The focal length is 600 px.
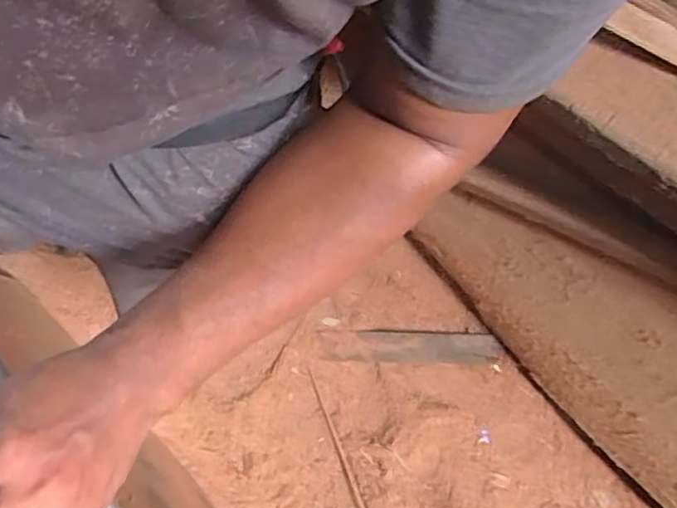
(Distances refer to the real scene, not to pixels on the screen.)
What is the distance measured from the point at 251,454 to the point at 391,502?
27.0 cm

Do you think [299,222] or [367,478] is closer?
[299,222]

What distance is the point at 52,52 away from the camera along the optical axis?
0.273 metres

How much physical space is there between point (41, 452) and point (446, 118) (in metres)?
0.278

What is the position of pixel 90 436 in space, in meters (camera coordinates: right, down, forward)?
(-0.136, 0.100, 0.315)

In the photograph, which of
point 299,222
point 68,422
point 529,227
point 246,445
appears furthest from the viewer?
point 246,445

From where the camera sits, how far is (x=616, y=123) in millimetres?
683

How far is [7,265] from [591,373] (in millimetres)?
1113

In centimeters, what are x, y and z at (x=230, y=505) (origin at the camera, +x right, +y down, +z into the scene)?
(-20.0, 45.8, 108.9)

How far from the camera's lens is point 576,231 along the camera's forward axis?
930 mm

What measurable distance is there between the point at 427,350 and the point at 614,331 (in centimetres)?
36.8

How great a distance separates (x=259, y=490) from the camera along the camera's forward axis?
3.675 ft

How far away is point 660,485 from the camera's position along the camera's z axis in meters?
1.075

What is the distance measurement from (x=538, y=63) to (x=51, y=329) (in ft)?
3.728

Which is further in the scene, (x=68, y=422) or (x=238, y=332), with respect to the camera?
(x=238, y=332)

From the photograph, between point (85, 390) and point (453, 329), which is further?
point (453, 329)

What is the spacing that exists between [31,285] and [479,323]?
0.908m

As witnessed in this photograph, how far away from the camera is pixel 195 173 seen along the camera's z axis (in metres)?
0.362

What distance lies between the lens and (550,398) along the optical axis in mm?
1209

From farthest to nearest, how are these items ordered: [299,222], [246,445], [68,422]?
[246,445], [299,222], [68,422]

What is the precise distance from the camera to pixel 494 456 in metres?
1.202

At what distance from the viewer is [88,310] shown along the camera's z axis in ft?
3.906

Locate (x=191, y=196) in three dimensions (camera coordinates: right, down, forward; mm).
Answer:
(-94, -37, 371)
